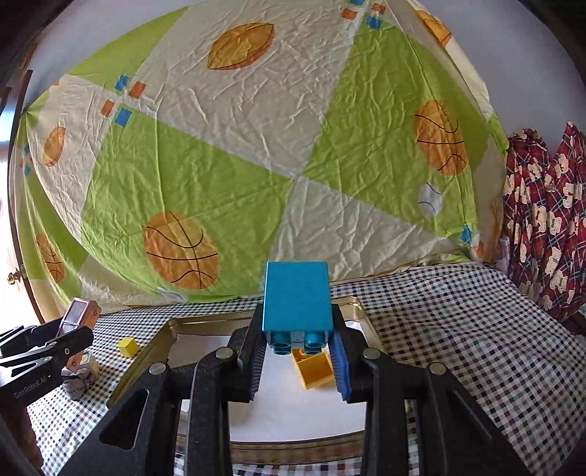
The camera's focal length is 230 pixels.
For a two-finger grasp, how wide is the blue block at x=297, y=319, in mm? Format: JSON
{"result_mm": 31}
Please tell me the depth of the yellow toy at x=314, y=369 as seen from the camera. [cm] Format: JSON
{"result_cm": 19.1}
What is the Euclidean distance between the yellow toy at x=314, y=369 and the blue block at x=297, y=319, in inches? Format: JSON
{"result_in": 5.0}
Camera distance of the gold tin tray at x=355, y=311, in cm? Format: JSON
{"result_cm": 28.5}
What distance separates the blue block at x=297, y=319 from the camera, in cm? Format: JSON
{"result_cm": 9.6}
